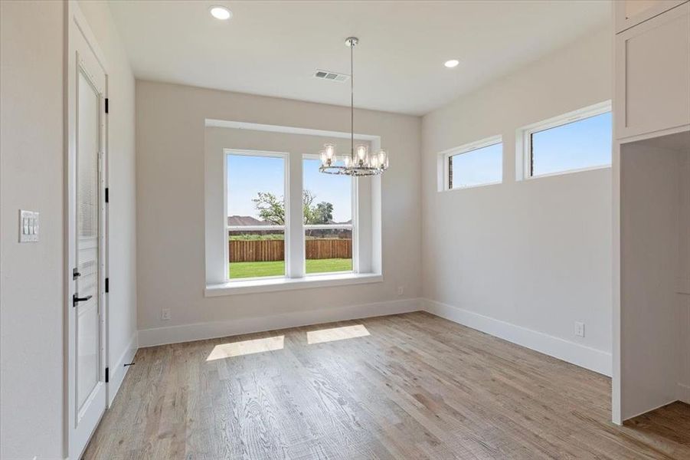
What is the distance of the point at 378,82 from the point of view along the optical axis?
425cm

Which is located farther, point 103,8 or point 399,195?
point 399,195

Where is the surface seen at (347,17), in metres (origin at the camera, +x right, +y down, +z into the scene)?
(0.02, -1.76, 2.94)

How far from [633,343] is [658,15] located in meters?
2.10

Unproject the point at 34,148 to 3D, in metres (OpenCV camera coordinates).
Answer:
(-1.34, -0.35, 1.54)

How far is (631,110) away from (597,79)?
1.14 metres

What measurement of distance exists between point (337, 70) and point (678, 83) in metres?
2.90

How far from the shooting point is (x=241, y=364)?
350cm

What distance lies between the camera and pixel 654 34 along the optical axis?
86.4 inches

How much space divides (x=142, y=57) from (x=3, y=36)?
2656 mm

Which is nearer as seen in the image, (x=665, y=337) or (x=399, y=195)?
(x=665, y=337)

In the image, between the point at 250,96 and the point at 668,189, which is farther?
the point at 250,96

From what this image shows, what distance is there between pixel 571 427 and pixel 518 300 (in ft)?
6.02

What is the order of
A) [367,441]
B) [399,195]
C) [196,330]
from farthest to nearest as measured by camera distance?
[399,195] → [196,330] → [367,441]

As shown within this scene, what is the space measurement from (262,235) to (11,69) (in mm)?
3799

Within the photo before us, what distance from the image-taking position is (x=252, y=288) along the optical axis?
15.0 feet

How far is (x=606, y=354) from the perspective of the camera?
10.4 feet

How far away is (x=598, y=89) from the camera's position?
3.20m

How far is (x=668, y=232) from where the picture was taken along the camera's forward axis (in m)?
2.64

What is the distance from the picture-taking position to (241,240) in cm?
496

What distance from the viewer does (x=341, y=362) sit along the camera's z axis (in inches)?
140

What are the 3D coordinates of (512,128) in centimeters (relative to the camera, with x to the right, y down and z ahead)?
(191, -116, 406)

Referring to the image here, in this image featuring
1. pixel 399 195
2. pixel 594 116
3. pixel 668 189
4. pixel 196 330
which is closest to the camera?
pixel 668 189
